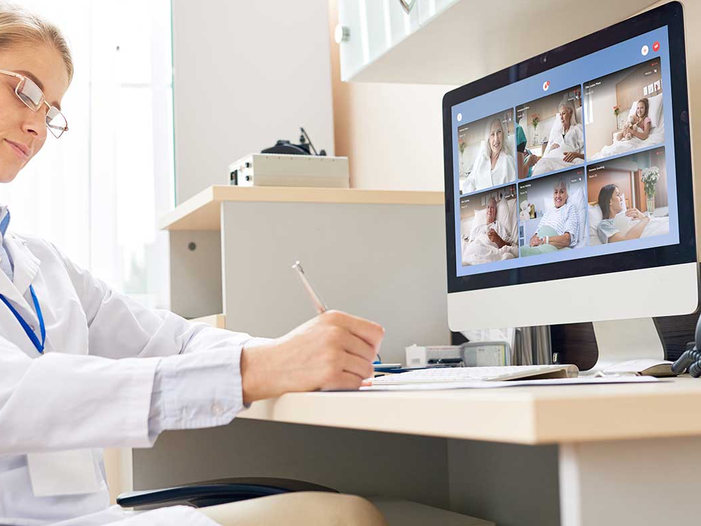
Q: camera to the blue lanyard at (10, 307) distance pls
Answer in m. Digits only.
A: 1.66
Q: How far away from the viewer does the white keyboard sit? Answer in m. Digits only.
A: 1.62
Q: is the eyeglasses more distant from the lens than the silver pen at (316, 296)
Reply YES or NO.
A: YES
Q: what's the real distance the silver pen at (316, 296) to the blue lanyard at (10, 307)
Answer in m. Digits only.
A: 0.40
